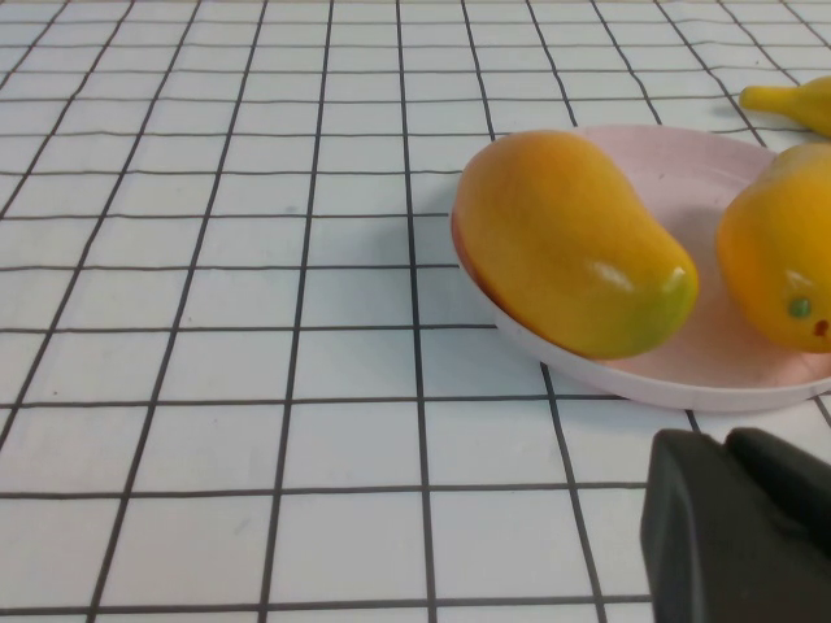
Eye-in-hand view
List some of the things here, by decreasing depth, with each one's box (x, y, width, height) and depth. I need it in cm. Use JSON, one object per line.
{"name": "yellow mango", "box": [739, 77, 92, 61], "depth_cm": 42.8}
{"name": "pink plate", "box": [462, 126, 369, 285], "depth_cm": 29.8}
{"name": "yellow mango", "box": [452, 131, 247, 229], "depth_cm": 27.2}
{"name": "yellow mango", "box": [717, 144, 114, 209], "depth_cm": 27.0}

